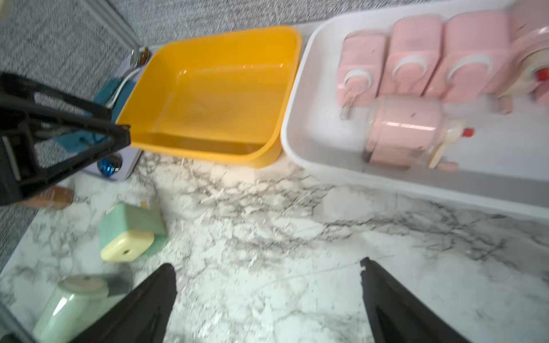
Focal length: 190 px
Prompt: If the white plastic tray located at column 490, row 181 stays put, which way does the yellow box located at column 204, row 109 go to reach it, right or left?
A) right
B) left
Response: A

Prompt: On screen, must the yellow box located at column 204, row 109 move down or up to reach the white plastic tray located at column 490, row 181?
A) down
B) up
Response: A

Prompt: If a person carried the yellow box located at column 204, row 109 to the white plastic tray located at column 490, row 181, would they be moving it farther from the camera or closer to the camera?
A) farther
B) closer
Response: B

